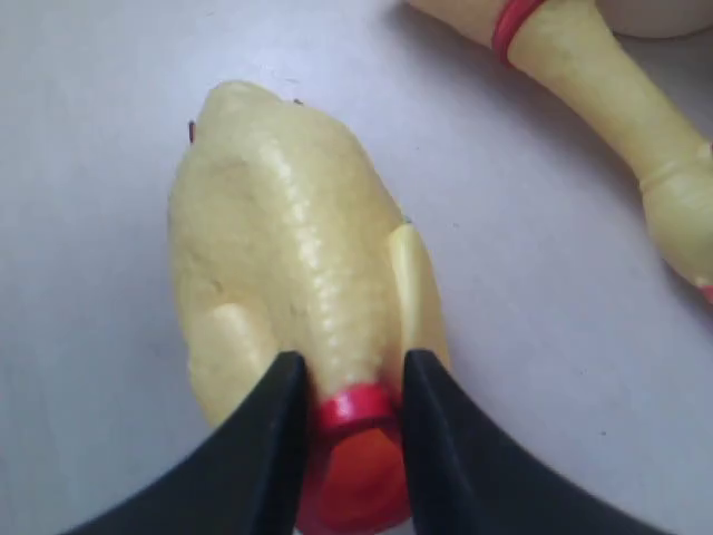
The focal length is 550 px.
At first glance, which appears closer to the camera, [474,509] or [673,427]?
[474,509]

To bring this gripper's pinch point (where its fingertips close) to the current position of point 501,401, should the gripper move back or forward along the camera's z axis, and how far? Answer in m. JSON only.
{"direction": "forward", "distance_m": 0.111}

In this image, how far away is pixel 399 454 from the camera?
11.5cm

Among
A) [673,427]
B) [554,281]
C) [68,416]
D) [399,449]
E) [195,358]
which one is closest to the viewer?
[399,449]

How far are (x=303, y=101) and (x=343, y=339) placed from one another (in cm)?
22.3

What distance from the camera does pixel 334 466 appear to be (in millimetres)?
111

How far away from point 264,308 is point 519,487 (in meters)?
0.075

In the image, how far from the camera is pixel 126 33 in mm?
358

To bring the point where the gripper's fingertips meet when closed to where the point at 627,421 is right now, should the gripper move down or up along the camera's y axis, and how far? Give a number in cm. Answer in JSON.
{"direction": "down", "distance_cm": 3.8}

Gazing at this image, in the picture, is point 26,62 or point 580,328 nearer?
point 580,328

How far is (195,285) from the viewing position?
143mm

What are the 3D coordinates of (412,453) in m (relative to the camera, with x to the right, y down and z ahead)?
(0.011, 0.039, 0.103)

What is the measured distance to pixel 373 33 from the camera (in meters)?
0.317

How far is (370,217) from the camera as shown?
130 mm

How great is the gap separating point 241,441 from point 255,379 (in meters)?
0.047

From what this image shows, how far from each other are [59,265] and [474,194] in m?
0.224

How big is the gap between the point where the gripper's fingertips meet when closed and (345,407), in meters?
0.016

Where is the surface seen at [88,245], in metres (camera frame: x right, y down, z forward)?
(-0.145, 0.000, 0.302)

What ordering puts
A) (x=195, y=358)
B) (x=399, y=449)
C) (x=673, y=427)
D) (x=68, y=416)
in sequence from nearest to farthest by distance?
(x=399, y=449) < (x=195, y=358) < (x=673, y=427) < (x=68, y=416)

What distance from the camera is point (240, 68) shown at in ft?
1.073

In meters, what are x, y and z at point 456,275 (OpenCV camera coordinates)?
(0.047, 0.014, 0.255)

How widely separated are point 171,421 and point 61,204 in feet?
0.480

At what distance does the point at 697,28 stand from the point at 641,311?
14.5 cm

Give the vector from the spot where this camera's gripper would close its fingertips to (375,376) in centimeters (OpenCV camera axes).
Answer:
(0.5, -0.5, -0.9)

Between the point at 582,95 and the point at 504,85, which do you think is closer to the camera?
the point at 582,95

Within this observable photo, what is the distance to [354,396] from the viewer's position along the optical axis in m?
0.106

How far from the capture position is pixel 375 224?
131 millimetres
